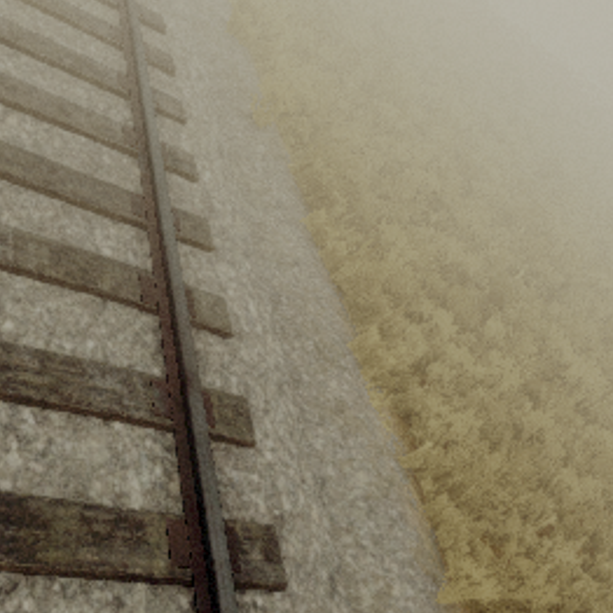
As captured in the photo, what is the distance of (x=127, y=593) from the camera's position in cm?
367

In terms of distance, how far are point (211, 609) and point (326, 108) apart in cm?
885

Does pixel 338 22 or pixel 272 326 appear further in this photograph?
pixel 338 22

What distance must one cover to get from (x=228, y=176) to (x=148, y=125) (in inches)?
42.1

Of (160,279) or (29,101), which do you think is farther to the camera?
(29,101)

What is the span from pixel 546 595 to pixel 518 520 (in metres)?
1.08

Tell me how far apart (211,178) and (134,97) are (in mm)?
1066

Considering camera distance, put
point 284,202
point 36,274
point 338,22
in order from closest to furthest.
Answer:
point 36,274 → point 284,202 → point 338,22

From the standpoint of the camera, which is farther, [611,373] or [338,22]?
[338,22]

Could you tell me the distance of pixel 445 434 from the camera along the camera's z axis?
702 centimetres

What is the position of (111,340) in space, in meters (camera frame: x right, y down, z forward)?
(-1.22, 0.26, 5.11)

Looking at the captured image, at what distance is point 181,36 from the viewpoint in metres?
10.3

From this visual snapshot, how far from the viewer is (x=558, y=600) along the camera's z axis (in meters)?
5.24

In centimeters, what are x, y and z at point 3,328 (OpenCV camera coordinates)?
(-172, 18, 472)

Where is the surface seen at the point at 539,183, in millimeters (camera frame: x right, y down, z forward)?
(5353, -2715, 17121)

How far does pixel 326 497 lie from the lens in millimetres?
5135

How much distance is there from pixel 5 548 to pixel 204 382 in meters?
1.93

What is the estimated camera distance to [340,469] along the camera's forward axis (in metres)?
5.45

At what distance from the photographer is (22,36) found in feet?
25.2

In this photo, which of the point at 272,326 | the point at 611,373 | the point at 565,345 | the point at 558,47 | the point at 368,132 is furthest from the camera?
the point at 558,47

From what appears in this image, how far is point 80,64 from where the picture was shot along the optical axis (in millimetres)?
7890

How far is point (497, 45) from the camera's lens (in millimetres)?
27931

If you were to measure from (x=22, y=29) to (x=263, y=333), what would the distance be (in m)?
3.79
